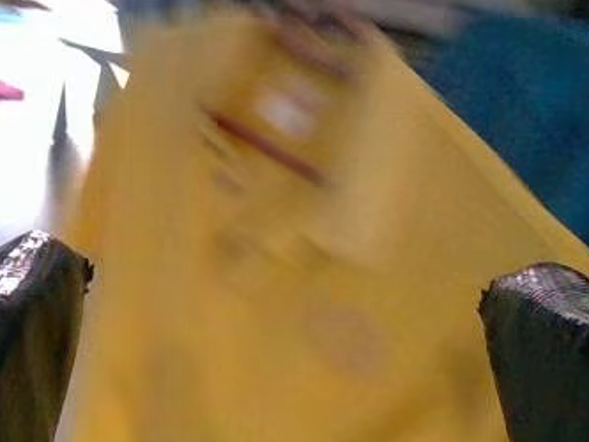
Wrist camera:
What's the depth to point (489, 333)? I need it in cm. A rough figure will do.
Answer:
11 centimetres
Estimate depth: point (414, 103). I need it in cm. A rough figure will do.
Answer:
39 centimetres
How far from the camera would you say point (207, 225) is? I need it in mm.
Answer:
539 millimetres
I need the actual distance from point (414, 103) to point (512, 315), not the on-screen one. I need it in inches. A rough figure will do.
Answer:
12 inches
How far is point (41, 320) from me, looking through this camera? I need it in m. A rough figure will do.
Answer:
0.08 metres
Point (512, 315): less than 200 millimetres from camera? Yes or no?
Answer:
Yes
